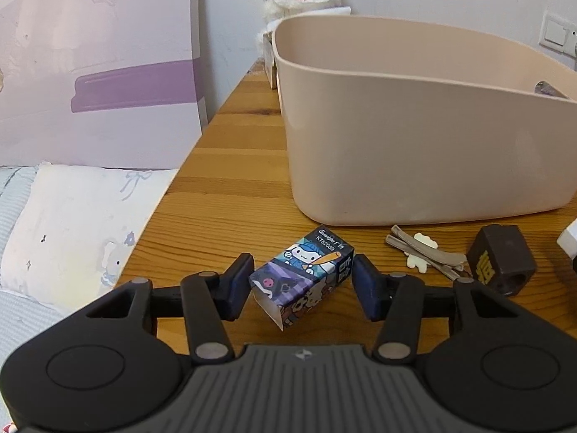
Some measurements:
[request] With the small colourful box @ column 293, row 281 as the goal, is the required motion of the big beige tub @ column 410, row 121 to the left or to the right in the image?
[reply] Left.
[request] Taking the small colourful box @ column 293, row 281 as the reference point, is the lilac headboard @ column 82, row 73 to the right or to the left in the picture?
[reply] Left.
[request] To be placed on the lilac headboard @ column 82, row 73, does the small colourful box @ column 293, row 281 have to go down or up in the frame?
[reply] Up.
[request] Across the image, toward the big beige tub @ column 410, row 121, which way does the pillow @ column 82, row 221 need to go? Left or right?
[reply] Right.
